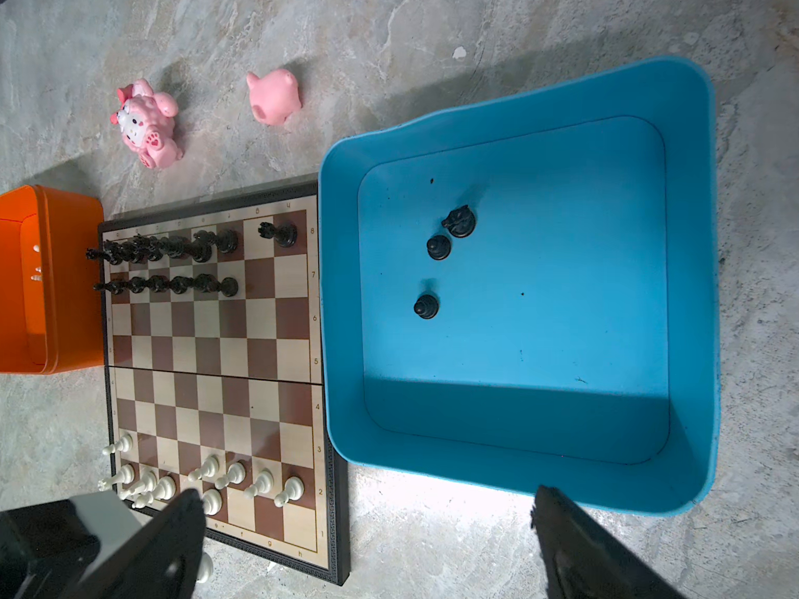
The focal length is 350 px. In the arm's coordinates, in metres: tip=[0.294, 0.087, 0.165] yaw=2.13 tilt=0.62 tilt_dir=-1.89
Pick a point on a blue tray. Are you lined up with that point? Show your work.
Blue tray: pixel (557, 324)
Spot straight below the gripper: (460, 387)
Offset right in the image ≈ 0.057 m
Offset up in the image ≈ 0.041 m
Image right, in the arm's axes = (cos(yaw), sin(yaw)) = (cos(2.13), sin(2.13)) = (-0.531, 0.848)
Image up, in the arm's axes = (-sin(yaw), cos(yaw)) = (-0.848, -0.531)
Move = offset right * image right + offset up * image up = 0.057 * (-0.531, 0.848) + 0.041 * (-0.848, -0.531) = (-0.065, 0.027) m
New position = tip + move = (0.294, 0.087) + (-0.065, 0.027) = (0.229, 0.114) m
Length of the move = sqrt((-0.065)^2 + 0.027^2) = 0.070 m
Lined up (within 0.02 m)? 0.070 >= 0.02, so no
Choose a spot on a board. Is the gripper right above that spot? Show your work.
Board: pixel (210, 352)
Spot straight below the gripper: (460, 387)
Offset right in the image ≈ -0.215 m
Offset up in the image ≈ 0.014 m
Image right, in the arm's axes = (cos(yaw), sin(yaw)) = (cos(2.13), sin(2.13)) = (-0.531, 0.848)
Image up, in the arm's axes = (-sin(yaw), cos(yaw)) = (-0.848, -0.531)
Move = offset right * image right + offset up * image up = -0.215 * (-0.531, 0.848) + 0.014 * (-0.848, -0.531) = (0.102, -0.190) m
New position = tip + move = (0.294, 0.087) + (0.102, -0.190) = (0.396, -0.103) m
Length of the move = sqrt(0.102^2 + (-0.190)^2) = 0.216 m
Lined up (within 0.02 m)? 0.216 >= 0.02, so no
